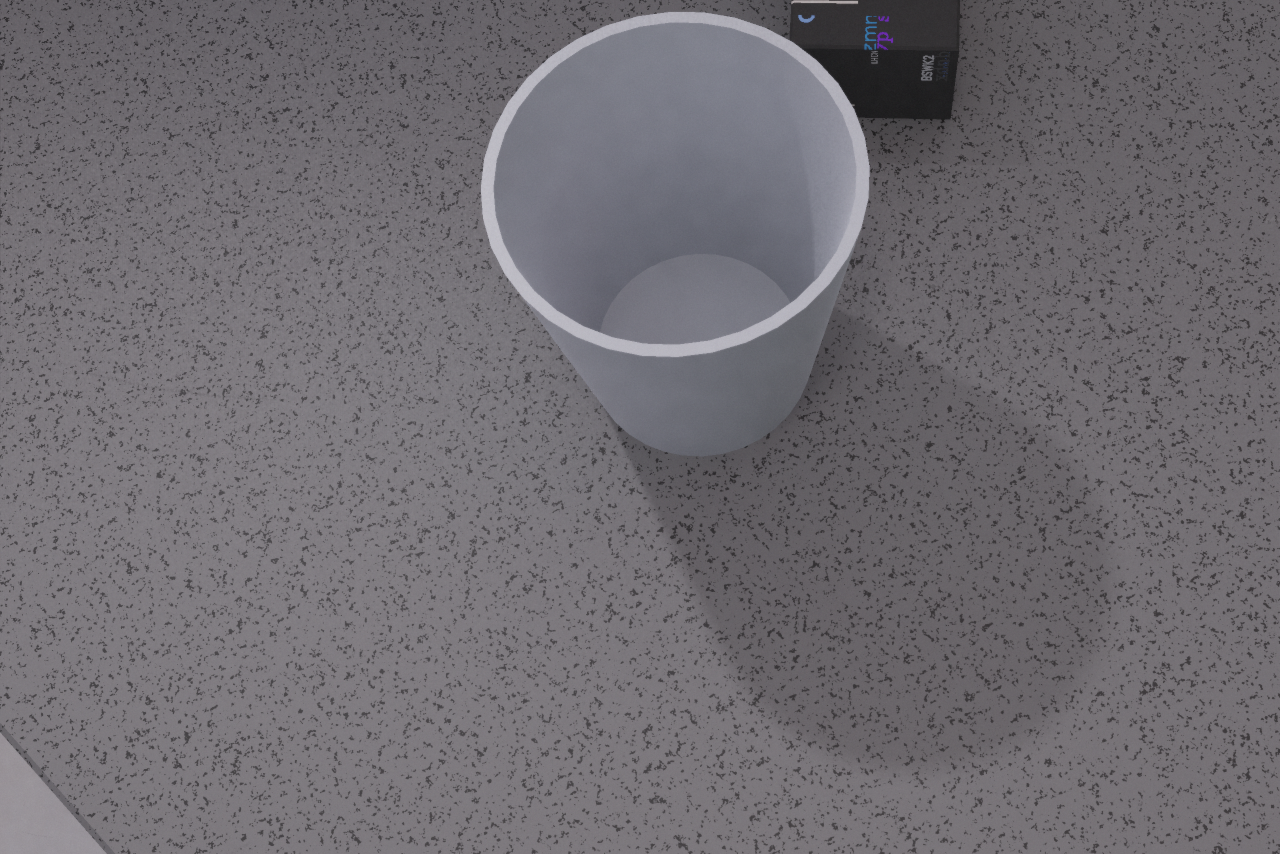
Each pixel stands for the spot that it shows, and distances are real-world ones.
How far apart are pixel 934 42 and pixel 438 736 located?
9.16 inches

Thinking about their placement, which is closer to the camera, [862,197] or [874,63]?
[862,197]

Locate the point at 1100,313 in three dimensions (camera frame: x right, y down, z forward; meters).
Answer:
(0.129, -0.032, 0.521)

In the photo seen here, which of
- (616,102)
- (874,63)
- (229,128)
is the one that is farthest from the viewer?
(229,128)

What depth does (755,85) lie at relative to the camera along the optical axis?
0.461m

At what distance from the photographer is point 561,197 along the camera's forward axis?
480mm

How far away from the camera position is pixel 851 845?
47.5 centimetres

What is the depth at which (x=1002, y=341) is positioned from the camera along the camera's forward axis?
1.708 feet

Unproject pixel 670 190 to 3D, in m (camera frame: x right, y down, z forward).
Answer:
(0.008, -0.065, 0.507)

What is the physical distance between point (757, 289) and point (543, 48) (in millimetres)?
107

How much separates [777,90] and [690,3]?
124mm

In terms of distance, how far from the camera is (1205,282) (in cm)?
52.1

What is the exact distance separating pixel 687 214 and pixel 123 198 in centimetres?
17.6

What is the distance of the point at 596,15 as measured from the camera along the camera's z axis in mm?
571

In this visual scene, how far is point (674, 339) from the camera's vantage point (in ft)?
1.724

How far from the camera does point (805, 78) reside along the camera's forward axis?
44.4 centimetres

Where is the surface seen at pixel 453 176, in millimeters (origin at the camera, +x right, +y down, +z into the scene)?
(-56, -75, 556)

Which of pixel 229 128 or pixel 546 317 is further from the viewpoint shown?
pixel 229 128

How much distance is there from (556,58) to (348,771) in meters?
0.195

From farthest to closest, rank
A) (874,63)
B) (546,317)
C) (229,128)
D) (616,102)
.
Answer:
(229,128) > (874,63) > (616,102) > (546,317)

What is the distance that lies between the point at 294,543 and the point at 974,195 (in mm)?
218

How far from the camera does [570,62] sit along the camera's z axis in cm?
44.9

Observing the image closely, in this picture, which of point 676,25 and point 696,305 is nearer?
point 676,25
